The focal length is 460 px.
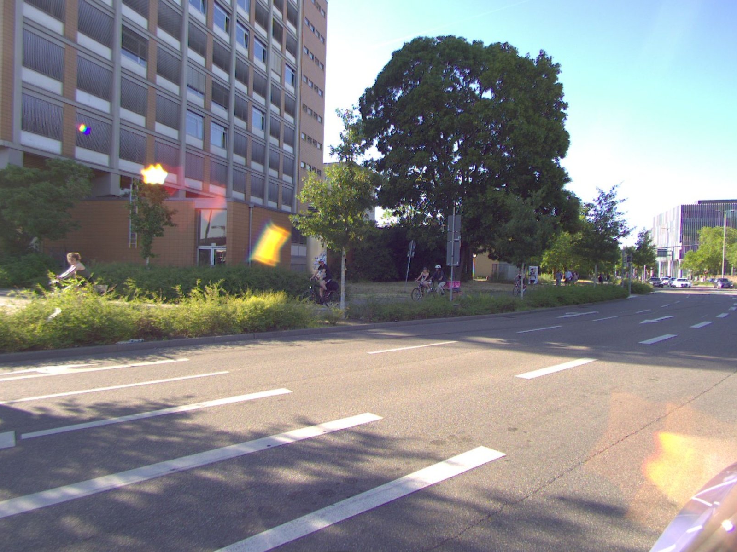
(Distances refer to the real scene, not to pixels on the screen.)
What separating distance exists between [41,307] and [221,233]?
65.4 feet

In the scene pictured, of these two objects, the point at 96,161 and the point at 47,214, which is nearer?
the point at 47,214

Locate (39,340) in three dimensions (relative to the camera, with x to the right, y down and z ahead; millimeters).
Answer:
(-6047, 1144, 8044)

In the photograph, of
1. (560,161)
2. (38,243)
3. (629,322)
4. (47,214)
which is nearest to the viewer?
(629,322)

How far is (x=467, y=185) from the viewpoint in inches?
1225

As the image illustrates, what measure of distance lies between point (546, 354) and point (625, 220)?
2419cm

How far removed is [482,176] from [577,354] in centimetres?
2455

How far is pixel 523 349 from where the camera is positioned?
9679 millimetres

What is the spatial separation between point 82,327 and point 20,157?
23.4 metres

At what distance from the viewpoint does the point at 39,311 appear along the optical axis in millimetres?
8645

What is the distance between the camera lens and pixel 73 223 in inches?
925

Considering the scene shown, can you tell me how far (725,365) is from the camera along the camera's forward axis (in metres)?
8.40

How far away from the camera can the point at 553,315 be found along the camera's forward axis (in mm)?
18336

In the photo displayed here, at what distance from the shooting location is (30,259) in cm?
2227

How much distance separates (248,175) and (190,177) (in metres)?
9.04

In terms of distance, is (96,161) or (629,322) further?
(96,161)

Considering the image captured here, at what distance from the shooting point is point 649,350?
9780mm

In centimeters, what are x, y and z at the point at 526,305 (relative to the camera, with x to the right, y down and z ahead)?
(687, 125, 2053)

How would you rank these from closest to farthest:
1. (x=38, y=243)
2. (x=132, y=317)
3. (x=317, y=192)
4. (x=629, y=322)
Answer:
(x=132, y=317) < (x=317, y=192) < (x=629, y=322) < (x=38, y=243)

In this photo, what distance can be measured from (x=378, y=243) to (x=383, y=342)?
31.2m

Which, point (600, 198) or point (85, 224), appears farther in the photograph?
point (600, 198)

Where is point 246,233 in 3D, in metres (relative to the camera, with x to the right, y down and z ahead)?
(-7.21, -2.39, 26.45)

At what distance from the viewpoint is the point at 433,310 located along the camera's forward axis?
52.5 feet
